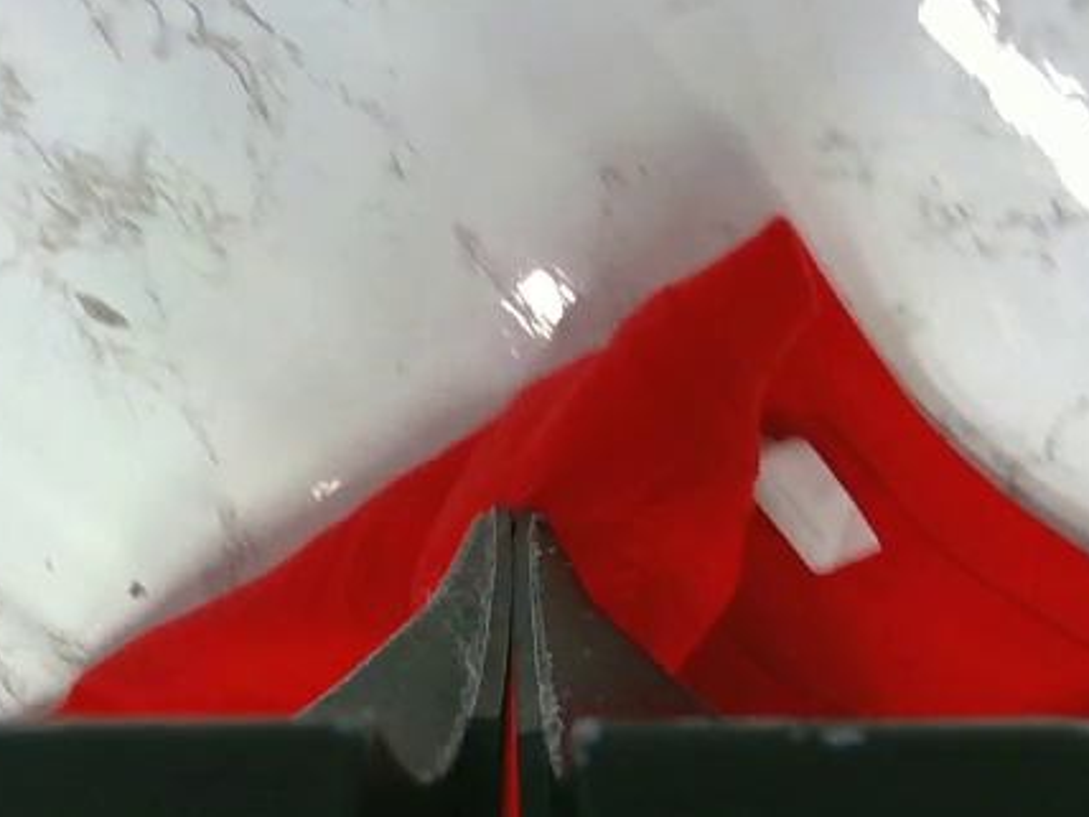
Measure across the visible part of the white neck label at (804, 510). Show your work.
True size ≈ 1.5 cm
Edges: (779, 530), (839, 484)
Size in the image = sqrt((839 - 779)^2 + (530 - 484)^2) = 76 px
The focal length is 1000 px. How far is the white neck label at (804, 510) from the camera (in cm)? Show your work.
Distance = focal length * true size / size in the image = 1000 * 1.5 / 76 = 19.7 cm
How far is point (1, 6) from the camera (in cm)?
19.8
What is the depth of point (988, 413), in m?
0.183
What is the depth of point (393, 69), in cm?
18.4
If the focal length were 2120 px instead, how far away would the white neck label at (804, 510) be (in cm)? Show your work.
Distance = focal length * true size / size in the image = 2120 * 1.5 / 76 = 41.8 cm
